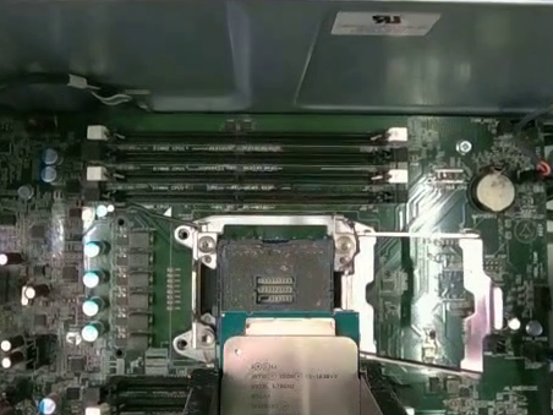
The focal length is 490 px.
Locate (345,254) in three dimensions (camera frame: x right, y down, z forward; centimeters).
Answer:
(3.5, 2.3, 24.6)

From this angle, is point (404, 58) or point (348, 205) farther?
point (348, 205)

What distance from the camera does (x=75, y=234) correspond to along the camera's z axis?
0.806ft

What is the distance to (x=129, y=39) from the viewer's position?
0.523 feet

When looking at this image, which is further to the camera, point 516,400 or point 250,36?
point 516,400

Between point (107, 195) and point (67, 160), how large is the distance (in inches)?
1.31

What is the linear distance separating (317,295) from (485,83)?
0.410 feet

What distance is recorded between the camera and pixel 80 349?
0.801 ft

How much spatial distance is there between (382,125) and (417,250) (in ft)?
0.22

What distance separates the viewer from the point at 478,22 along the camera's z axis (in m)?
0.14

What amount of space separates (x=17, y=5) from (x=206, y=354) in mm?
185

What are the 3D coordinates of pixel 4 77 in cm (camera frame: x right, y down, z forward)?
(-11.0, -5.3, 19.1)

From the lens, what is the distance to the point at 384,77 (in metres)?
0.20

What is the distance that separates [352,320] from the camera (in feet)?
0.53

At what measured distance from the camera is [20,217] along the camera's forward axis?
0.24 metres

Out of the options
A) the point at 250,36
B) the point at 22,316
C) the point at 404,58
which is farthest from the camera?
the point at 22,316

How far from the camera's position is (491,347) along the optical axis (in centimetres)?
25.5

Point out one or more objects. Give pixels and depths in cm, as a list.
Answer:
- green board (159, 304): 24.7 cm
- cpu cover (476, 327): 21.0 cm
